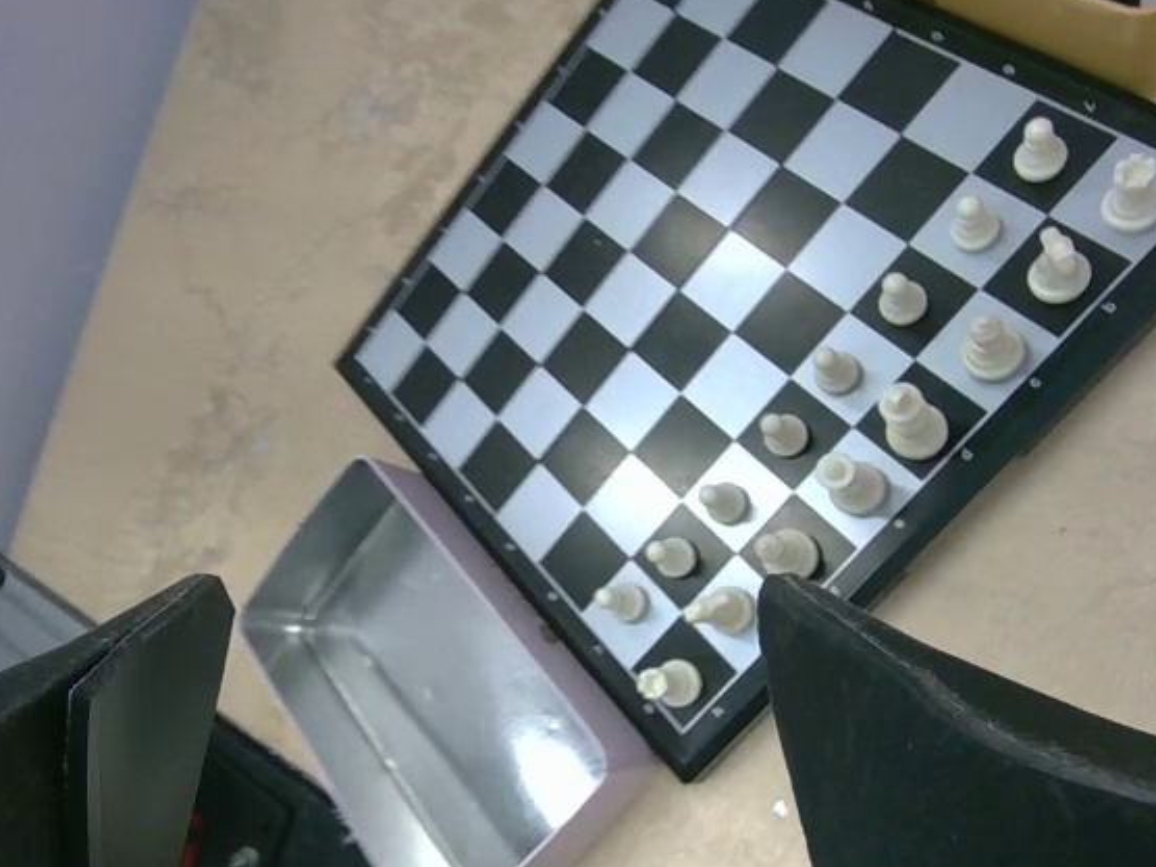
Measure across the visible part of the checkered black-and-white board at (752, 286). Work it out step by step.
True span ≈ 27.6 cm
Endpoints: (492, 547), (999, 40)
Span in the image = √((999 - 492)² + (547 - 40)²) = 717 px
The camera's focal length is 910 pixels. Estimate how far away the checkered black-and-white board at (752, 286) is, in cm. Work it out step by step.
Distance = focal length × true span / span in the image = 910 × 27.6 / 717 = 35.0 cm
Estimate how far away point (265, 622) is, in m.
0.459
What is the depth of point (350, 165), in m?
0.530
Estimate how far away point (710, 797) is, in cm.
35.1
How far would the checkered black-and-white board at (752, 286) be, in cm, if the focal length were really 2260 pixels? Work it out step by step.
Distance = focal length × true span / span in the image = 2260 × 27.6 / 717 = 87.0 cm
